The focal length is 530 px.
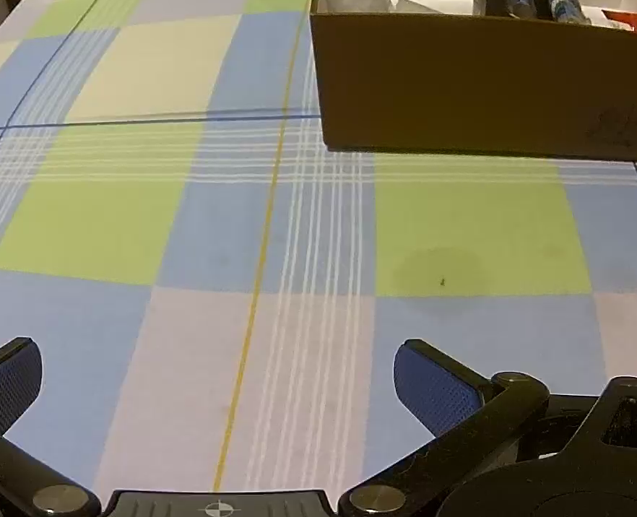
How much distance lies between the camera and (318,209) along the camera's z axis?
15.17 inches

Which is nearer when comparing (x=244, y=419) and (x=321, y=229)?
(x=244, y=419)

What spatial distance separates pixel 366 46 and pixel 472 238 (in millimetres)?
145

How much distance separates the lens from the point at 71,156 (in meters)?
0.439

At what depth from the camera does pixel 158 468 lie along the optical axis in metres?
0.277

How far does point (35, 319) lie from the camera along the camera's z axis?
1.113 ft

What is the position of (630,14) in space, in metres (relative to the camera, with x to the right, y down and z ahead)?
(0.334, -0.234, 0.448)

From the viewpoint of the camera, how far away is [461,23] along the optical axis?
0.313m

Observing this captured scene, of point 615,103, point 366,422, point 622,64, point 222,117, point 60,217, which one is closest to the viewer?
point 366,422

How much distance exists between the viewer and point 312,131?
0.434 metres

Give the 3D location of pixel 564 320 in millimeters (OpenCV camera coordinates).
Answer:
(157, 41, 317)

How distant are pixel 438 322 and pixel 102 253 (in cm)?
23.8

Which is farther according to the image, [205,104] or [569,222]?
[205,104]

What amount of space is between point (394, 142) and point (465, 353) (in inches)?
6.83

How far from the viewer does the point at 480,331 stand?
1.048ft

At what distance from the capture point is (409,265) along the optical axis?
352 millimetres

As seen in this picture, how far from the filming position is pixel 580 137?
0.378 m

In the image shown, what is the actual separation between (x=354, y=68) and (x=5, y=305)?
0.302 m

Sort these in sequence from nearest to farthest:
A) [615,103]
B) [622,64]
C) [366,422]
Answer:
1. [366,422]
2. [622,64]
3. [615,103]

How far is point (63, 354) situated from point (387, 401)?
0.676ft

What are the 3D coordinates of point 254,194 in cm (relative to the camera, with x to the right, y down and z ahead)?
(-4.7, -4.7, 39.7)

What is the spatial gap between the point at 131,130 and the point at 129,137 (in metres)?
0.011

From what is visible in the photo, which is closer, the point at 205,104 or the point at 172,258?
the point at 172,258
